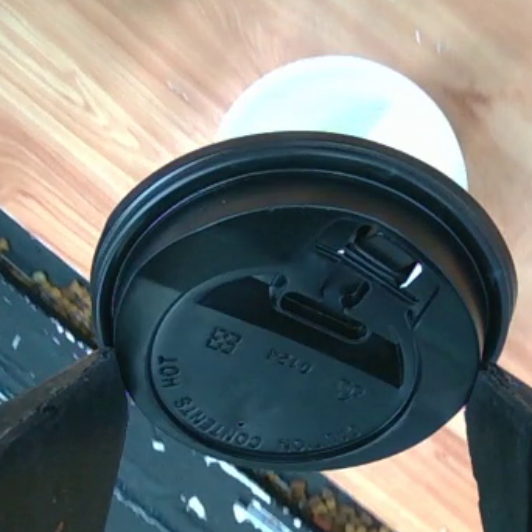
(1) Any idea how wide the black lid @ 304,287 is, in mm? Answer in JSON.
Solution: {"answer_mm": 85}
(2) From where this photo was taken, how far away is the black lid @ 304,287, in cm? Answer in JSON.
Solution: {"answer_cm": 12.8}
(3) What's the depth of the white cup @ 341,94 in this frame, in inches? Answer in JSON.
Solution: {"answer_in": 8.8}
